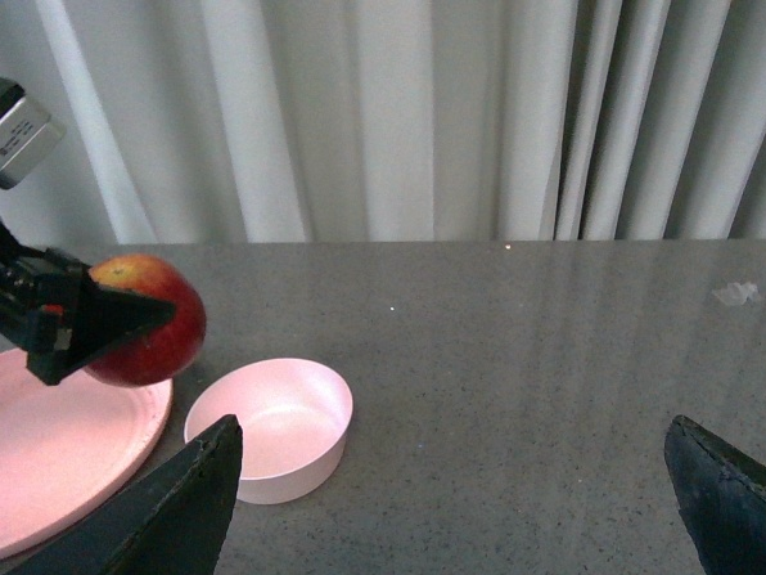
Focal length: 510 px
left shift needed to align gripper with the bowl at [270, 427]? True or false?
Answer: True
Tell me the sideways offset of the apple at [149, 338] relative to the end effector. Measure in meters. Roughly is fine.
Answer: left by 0.16
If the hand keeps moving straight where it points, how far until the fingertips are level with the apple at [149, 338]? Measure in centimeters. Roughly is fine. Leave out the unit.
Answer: 17
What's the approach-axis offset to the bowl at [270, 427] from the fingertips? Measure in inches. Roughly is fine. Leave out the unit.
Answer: 9
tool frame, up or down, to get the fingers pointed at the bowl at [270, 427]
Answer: down
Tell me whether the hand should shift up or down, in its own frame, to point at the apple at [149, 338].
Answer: down
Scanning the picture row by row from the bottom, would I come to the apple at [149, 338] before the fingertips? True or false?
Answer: False
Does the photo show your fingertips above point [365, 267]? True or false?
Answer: False
